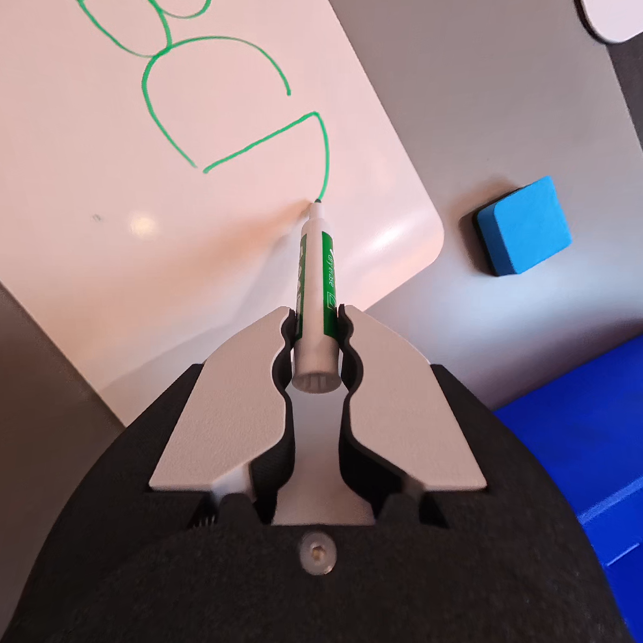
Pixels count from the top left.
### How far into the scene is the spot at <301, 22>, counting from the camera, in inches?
approx. 7.3 in

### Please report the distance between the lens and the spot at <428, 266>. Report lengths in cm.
approx. 21.6 cm

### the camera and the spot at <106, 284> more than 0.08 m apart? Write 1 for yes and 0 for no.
1

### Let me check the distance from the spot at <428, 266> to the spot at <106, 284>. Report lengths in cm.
approx. 19.4 cm

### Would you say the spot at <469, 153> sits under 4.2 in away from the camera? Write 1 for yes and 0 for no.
0

